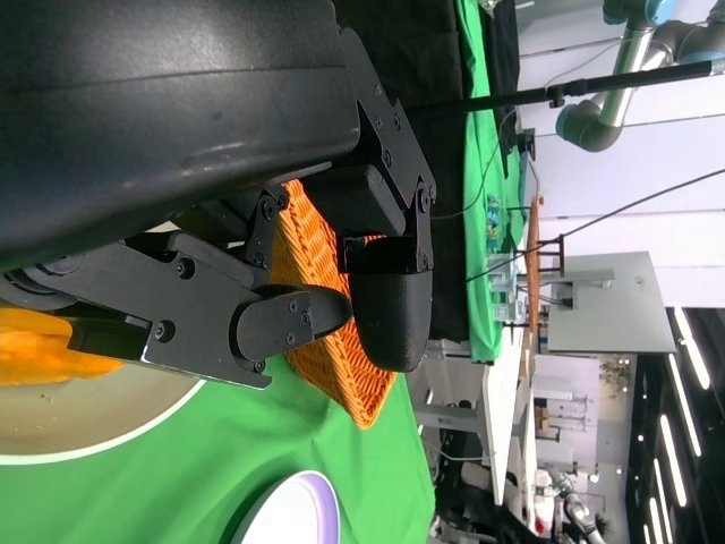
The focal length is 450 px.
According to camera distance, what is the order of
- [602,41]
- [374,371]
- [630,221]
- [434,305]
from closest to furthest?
[374,371]
[434,305]
[602,41]
[630,221]

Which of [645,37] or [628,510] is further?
[628,510]

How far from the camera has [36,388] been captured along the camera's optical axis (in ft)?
0.74

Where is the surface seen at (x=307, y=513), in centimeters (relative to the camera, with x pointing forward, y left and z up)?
(47.7, 6.8, -26.0)

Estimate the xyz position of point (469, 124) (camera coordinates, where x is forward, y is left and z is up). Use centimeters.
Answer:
(85.8, -19.2, 28.8)

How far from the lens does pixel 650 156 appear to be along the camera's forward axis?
1821mm

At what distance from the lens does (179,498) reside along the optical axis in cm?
33.1

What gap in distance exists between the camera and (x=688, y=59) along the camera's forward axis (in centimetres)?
133.3

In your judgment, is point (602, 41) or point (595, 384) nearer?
point (602, 41)

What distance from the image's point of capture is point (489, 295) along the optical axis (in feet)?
3.56

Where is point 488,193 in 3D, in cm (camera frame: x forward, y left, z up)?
(104.6, -27.9, 18.7)

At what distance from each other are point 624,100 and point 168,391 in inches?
56.43

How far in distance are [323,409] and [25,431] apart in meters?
0.34

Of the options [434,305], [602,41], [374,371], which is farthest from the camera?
[602,41]

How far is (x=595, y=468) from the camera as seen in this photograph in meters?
4.70

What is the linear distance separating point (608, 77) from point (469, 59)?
23.7 cm

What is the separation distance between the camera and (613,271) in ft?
5.12

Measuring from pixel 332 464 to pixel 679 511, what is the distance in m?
5.24

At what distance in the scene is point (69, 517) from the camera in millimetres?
262

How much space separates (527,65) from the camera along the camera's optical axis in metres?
1.72

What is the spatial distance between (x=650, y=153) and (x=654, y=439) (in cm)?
387.4

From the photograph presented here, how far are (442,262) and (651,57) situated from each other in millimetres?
1035

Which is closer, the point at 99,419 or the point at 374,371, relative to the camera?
the point at 99,419
